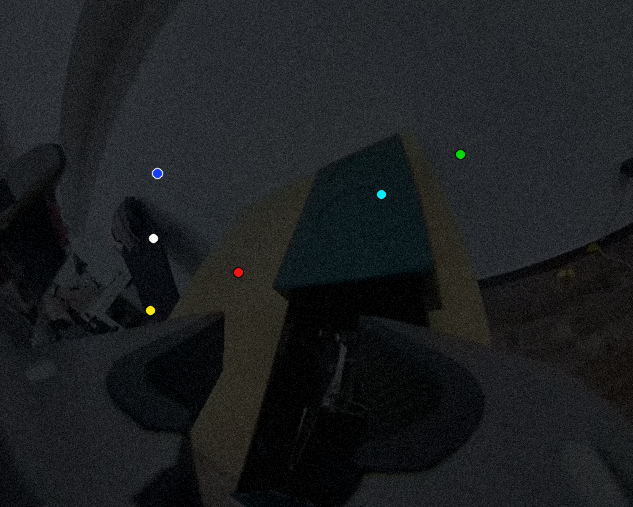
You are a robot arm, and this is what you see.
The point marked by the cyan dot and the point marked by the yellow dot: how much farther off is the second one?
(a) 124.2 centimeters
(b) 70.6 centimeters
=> (b) 70.6 centimeters
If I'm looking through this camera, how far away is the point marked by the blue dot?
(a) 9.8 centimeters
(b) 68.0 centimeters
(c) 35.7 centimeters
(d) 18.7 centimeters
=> (b) 68.0 centimeters
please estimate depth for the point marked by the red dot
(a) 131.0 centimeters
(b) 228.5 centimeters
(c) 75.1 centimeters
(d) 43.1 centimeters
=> (d) 43.1 centimeters
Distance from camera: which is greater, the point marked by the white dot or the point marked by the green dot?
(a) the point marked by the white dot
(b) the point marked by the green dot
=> (a) the point marked by the white dot
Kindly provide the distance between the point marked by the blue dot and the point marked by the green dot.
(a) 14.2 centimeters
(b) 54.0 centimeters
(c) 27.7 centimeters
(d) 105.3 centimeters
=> (d) 105.3 centimeters
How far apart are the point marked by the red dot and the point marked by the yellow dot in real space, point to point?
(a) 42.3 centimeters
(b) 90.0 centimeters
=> (b) 90.0 centimeters
